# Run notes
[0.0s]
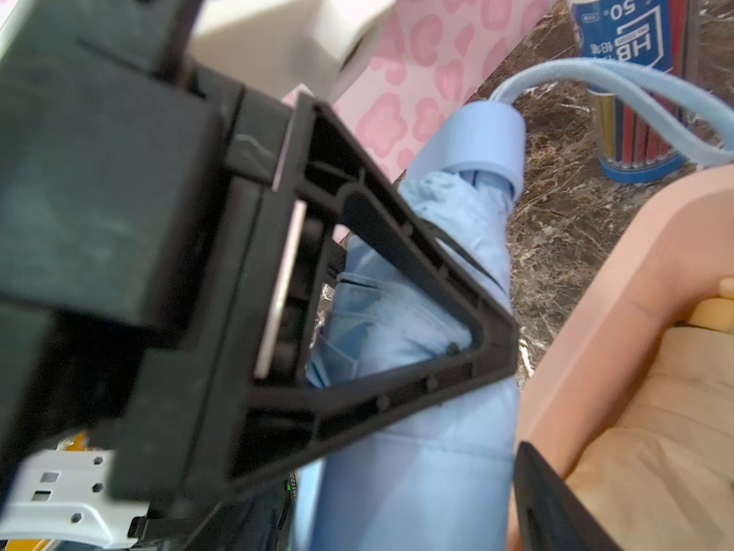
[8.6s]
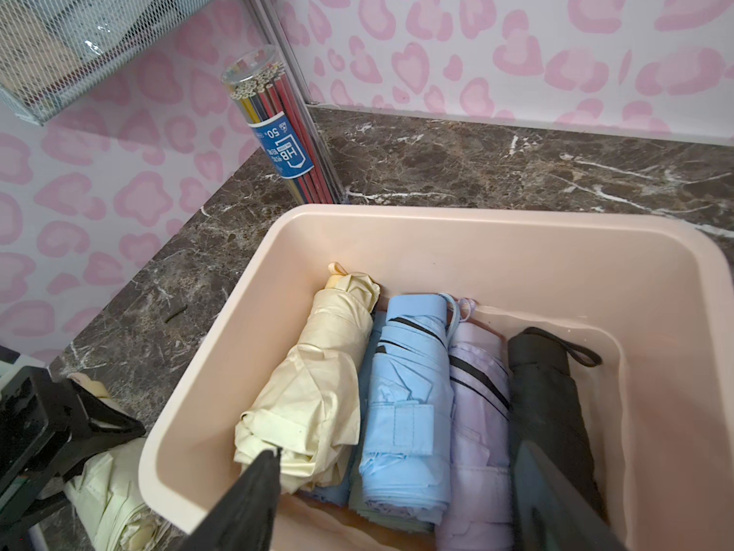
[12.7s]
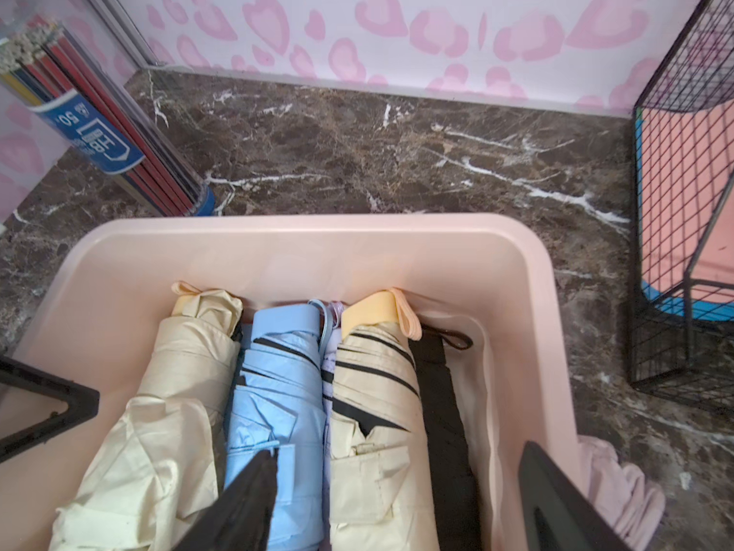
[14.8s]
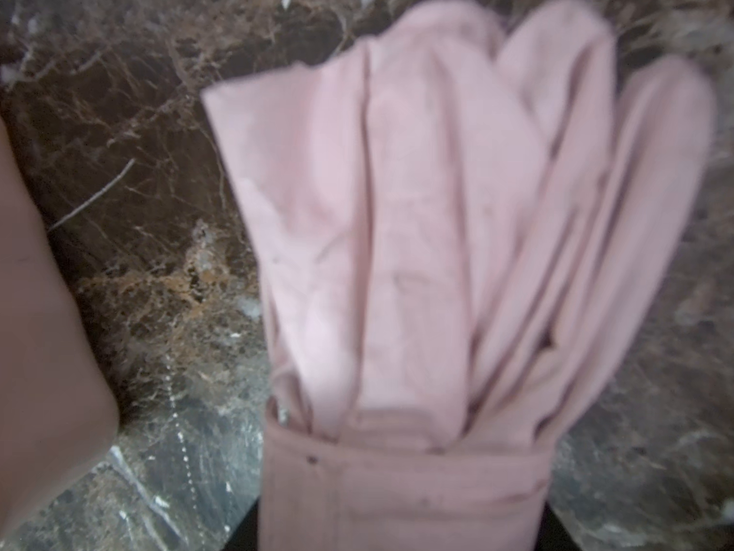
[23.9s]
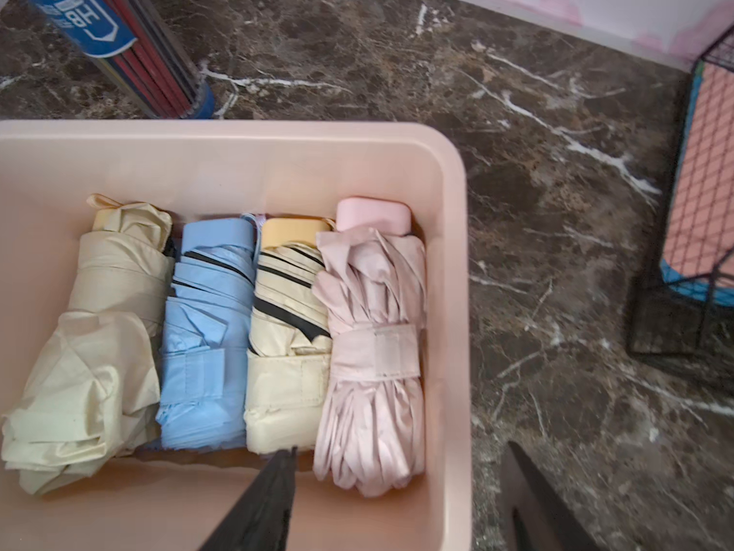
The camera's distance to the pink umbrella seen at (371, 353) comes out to 0.20 metres.
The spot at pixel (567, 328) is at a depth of 0.29 metres.
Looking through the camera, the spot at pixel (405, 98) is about 0.35 metres away.
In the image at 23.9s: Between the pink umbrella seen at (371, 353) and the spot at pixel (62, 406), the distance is 0.17 metres.
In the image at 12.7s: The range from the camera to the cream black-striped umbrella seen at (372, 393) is 0.20 metres.
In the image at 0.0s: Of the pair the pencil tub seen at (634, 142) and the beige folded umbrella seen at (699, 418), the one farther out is the pencil tub.
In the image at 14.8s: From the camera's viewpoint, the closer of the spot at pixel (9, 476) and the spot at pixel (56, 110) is the spot at pixel (9, 476).
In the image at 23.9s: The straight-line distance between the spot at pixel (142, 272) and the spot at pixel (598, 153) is 0.42 metres.
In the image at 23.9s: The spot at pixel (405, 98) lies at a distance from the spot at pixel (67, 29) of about 0.28 metres.
